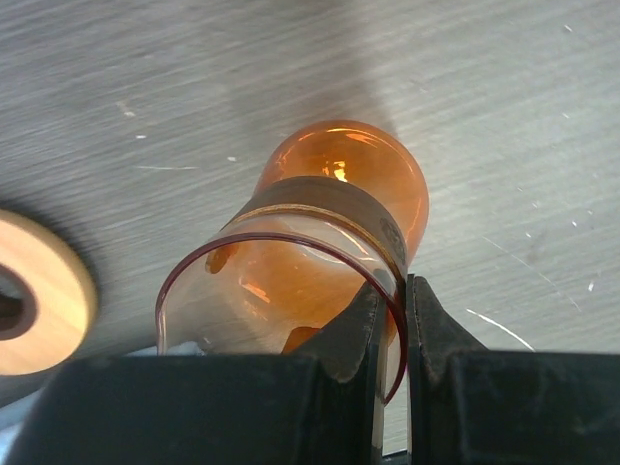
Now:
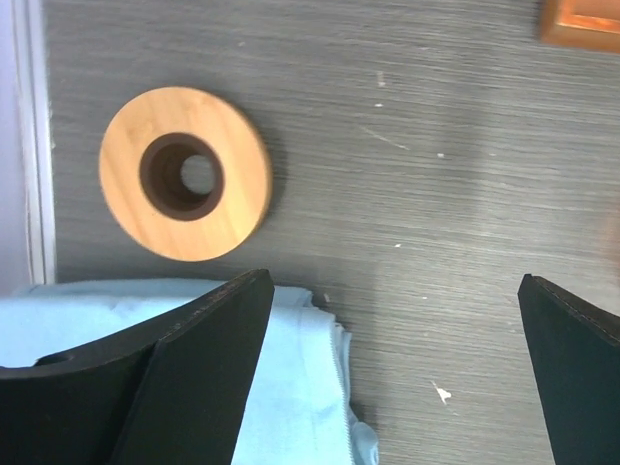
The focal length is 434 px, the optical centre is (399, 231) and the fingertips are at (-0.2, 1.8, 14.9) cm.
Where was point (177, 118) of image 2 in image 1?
out of view
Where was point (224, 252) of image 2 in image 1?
[75, 346]
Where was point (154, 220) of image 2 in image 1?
out of view
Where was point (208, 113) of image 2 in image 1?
out of view
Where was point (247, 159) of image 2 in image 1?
[37, 255]
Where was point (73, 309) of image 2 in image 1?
out of view
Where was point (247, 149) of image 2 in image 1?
[30, 246]
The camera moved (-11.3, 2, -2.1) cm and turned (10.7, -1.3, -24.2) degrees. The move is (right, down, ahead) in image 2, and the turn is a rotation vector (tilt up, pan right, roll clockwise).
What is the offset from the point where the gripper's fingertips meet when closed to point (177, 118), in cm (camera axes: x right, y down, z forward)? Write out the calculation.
In image 1: out of view, so can't triangulate
Depth by eye ≈ 28.8 cm
Right of the camera ≈ -14.9 cm
Down from the camera ≈ -7.6 cm
From the fingertips = (right, down, depth) - fingertips = (-14.9, -7.6, 28.8) - (-0.2, 1.8, 14.9) = (-14.7, -9.4, 13.9) cm
Is that point where the fingertips would close? no
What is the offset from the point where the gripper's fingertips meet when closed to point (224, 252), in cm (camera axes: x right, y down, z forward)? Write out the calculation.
In image 1: (75, 346)
Lens distortion: small
Corrected for the turn = (75, 346) rotated by (-10.7, 1.3, 24.2) degrees = (42, 284)
Disparity in x = 42 - 224 = -182 px
Pixels from centre = 42 - 399 = -357 px
Depth = (focal length * move right - pixels from centre * move ahead) / disparity = (434 * (-11.3) - (-357) * (-2.1)) / (-182) = (-4904.2 - 749.7) / (-182) = -5653.9 / (-182) = 31.1 cm
Right of the camera = (x - centre x) * depth / focal length = (224 - 399) * 31.1 / 434 = -12.5 cm
Down from the camera = (y - centre y) * depth / focal length = (252 - 231) * 31.1 / 434 = 1.5 cm
From the fingertips = (right, down, depth) - fingertips = (-12.5, 1.5, 31.1) - (-0.2, 1.8, 14.9) = (-12.3, -0.3, 16.2) cm
Is that point where the fingertips would close? no
